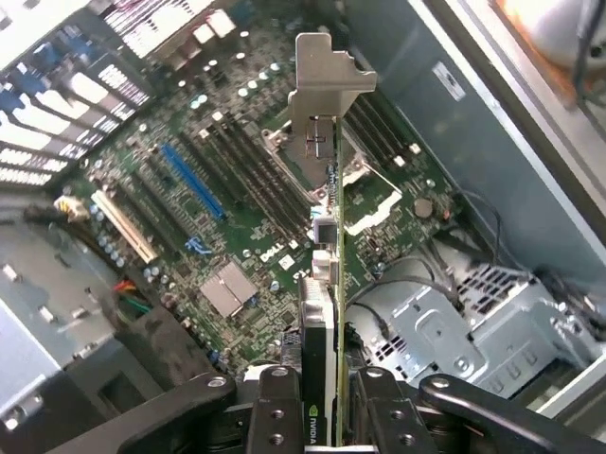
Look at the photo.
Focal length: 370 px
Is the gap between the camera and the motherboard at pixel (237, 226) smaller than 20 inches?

Yes.

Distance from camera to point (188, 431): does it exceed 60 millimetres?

Yes.

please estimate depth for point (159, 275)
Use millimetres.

382 millimetres.

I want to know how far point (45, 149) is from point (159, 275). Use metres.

0.152 metres.

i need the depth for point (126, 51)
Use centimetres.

31.2 centimetres.

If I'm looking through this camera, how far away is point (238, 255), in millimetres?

385 millimetres.

